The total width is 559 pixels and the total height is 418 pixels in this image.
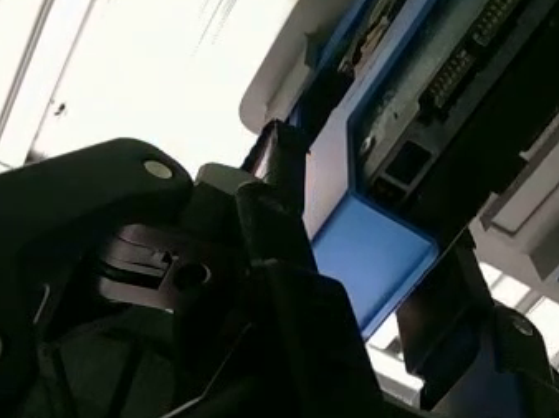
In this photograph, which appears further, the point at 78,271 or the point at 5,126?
the point at 5,126

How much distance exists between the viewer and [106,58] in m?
0.278

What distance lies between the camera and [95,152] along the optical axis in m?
0.103

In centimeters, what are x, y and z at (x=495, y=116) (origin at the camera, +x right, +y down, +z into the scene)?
(3.9, -1.7, 11.7)

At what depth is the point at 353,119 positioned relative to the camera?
14.4cm

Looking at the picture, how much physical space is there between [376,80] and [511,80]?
0.038 meters

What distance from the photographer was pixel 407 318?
0.451 feet

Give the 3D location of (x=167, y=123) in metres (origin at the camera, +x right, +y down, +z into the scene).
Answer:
(-0.048, -0.037, 0.290)

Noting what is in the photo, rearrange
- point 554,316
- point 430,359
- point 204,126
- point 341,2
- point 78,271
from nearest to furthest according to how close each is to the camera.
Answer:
point 78,271
point 430,359
point 341,2
point 204,126
point 554,316

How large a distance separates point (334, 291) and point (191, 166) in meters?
0.214

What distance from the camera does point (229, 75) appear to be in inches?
10.94

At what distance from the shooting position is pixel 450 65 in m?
0.116

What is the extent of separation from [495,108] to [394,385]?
0.262 metres

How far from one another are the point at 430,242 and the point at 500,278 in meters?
0.209

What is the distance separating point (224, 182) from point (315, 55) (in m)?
0.145

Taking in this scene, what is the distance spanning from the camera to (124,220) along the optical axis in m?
0.097

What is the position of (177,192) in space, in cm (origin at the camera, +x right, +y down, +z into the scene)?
(-1.6, -0.3, 10.6)

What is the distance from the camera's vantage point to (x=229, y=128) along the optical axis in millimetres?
289

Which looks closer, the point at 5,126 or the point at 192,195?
the point at 192,195

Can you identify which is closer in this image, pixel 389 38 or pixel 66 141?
pixel 389 38

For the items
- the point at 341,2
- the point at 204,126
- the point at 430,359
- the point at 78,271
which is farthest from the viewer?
the point at 204,126

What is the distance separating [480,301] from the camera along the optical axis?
12.1 centimetres

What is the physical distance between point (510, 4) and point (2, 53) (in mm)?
232
